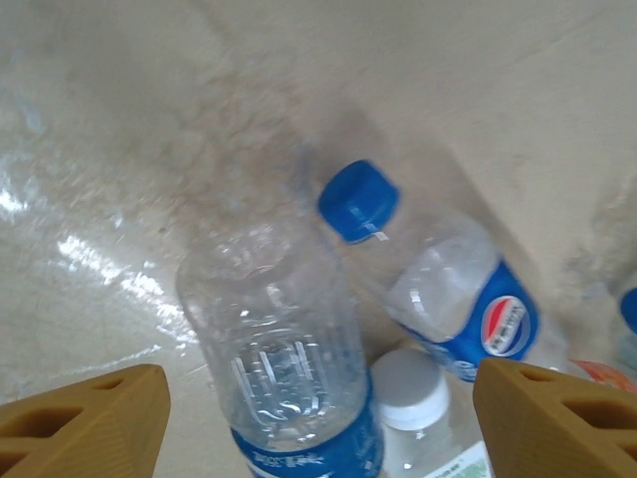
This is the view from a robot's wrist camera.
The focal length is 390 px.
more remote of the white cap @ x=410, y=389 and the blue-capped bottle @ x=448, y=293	the white cap
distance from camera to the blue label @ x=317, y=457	147 millimeters
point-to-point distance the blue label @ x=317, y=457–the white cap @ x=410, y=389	66 millimeters
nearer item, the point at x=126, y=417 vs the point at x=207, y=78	the point at x=126, y=417
